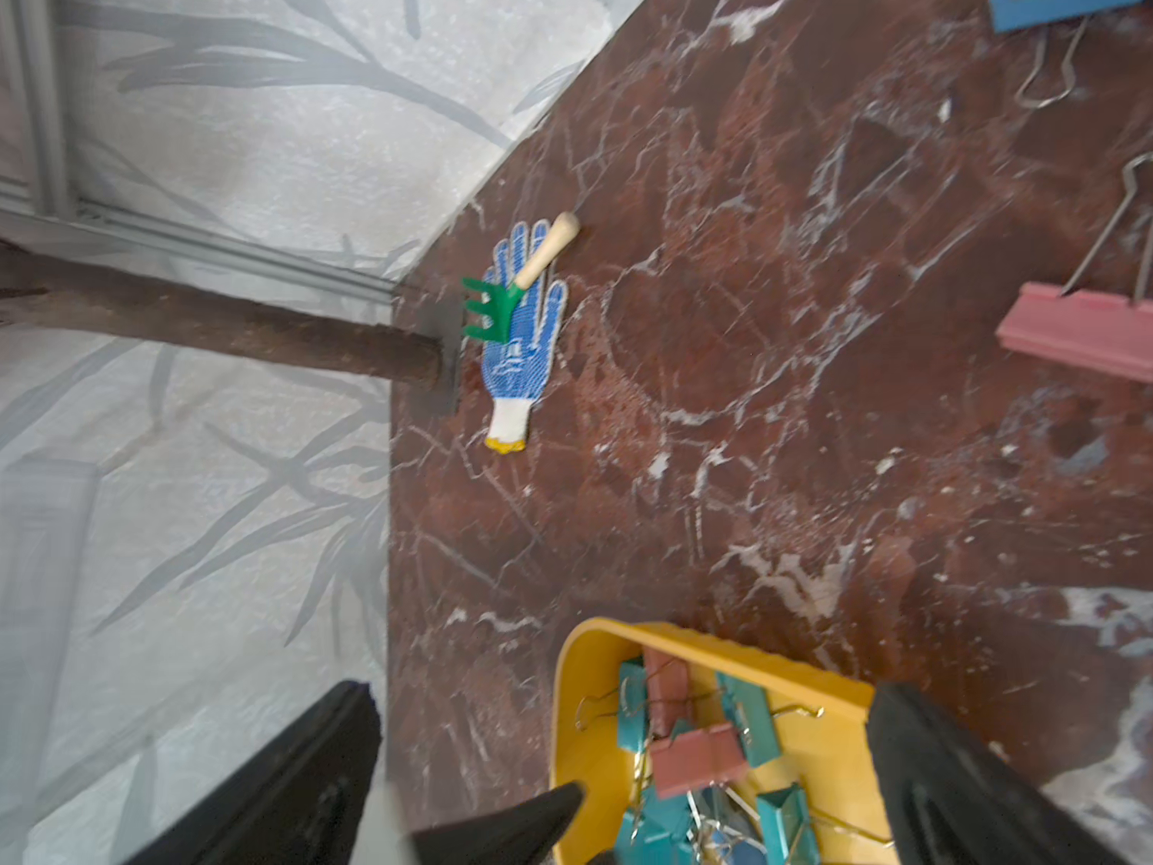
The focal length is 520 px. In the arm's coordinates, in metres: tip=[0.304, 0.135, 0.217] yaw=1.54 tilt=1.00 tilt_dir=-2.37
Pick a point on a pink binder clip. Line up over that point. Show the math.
Pink binder clip: pixel (1095, 331)
Going straight down, the gripper lands at: (972, 582)
Offset right in the image ~ 0.052 m
Offset up in the image ~ 0.097 m
Image right, in the arm's axes = (cos(yaw), sin(yaw)) = (cos(1.54), sin(1.54)) = (0.031, 1.000)
Image up, in the arm's axes = (-sin(yaw), cos(yaw)) = (-1.000, 0.031)
Move = offset right * image right + offset up * image up = 0.052 * (0.031, 1.000) + 0.097 * (-1.000, 0.031) = (-0.095, 0.055) m
New position = tip + move = (0.304, 0.135) + (-0.095, 0.055) = (0.209, 0.190) m
Length of the move = sqrt((-0.095)**2 + 0.055**2) = 0.110 m
Lined up to begin with (within 0.02 m)? 0.110 >= 0.02, so no
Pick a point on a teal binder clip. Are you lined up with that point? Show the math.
Teal binder clip: pixel (634, 677)
Going straight down, the gripper lands at: (972, 582)
Offset right in the image ~ -0.191 m
Offset up in the image ~ -0.076 m
Image right, in the arm's axes = (cos(yaw), sin(yaw)) = (cos(1.54), sin(1.54)) = (0.031, 1.000)
Image up, in the arm's axes = (-sin(yaw), cos(yaw)) = (-1.000, 0.031)
Move = offset right * image right + offset up * image up = -0.191 * (0.031, 1.000) + (-0.076) * (-1.000, 0.031) = (0.070, -0.193) m
New position = tip + move = (0.304, 0.135) + (0.070, -0.193) = (0.374, -0.058) m
Length of the move = sqrt(0.070**2 + (-0.193)**2) = 0.205 m
Lined up (within 0.02 m)? 0.205 >= 0.02, so no
